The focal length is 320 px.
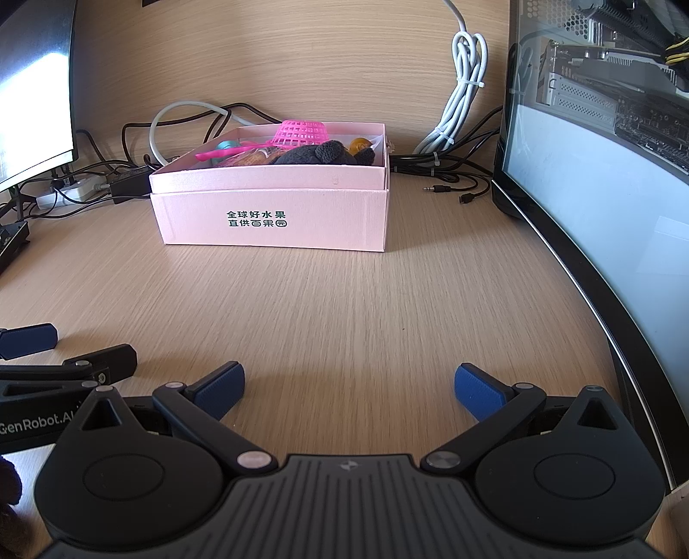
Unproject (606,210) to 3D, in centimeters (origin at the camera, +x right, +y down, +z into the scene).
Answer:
(17.2, -5.5, 15.9)

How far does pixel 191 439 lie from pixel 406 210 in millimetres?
294

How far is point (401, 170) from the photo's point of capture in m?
0.404

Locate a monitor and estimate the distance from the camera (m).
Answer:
(603, 193), 0.161 m

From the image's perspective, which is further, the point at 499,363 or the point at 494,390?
the point at 499,363

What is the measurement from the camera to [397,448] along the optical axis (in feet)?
0.427

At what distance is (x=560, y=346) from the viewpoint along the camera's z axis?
174 millimetres

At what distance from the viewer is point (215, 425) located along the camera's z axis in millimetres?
68

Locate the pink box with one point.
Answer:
[271, 214]

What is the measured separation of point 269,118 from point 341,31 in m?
0.154

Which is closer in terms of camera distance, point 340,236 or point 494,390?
point 494,390

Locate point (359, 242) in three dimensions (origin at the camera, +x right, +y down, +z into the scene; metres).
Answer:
(0.007, -0.039, 0.246)

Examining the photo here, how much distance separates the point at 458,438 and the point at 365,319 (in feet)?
0.434

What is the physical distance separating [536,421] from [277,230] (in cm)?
22.0

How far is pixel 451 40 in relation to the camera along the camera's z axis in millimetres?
301

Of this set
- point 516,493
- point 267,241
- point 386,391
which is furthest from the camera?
point 267,241

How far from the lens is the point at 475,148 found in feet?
1.192

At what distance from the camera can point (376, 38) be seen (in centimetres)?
31.1

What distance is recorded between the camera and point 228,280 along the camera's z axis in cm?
22.4
